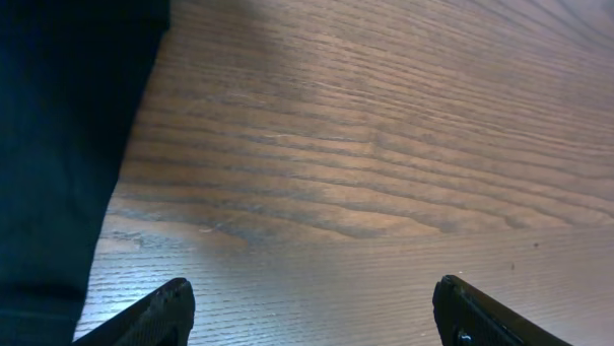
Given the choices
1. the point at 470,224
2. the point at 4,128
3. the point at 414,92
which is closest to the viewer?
the point at 4,128

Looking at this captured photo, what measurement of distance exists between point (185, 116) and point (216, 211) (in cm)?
5.9

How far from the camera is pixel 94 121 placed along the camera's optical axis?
17.3cm

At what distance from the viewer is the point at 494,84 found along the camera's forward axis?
0.293 meters

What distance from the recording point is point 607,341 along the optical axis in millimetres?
370

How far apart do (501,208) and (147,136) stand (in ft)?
0.973

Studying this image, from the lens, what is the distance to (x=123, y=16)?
0.177 m

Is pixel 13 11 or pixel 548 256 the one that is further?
pixel 548 256

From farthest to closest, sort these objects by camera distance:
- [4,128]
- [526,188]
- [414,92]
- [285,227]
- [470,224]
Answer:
1. [526,188]
2. [470,224]
3. [414,92]
4. [285,227]
5. [4,128]

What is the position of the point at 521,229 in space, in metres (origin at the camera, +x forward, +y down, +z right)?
(0.309, 0.055, 0.206)

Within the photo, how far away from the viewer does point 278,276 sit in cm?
21.7

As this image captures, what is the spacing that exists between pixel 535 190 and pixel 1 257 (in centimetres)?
40.3

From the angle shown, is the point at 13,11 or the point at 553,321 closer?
the point at 13,11

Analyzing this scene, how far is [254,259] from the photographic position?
0.211m

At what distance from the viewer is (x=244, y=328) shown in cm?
20.9

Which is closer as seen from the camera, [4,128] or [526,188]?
[4,128]

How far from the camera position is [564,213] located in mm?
336

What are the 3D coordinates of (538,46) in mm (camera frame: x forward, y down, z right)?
(316, -124, 227)

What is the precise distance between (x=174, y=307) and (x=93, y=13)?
0.165m

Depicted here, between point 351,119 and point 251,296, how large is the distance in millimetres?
138

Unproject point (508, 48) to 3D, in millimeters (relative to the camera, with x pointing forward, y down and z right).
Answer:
(300, -116, 187)

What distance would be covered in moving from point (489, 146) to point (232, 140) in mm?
227

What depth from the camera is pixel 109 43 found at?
175mm
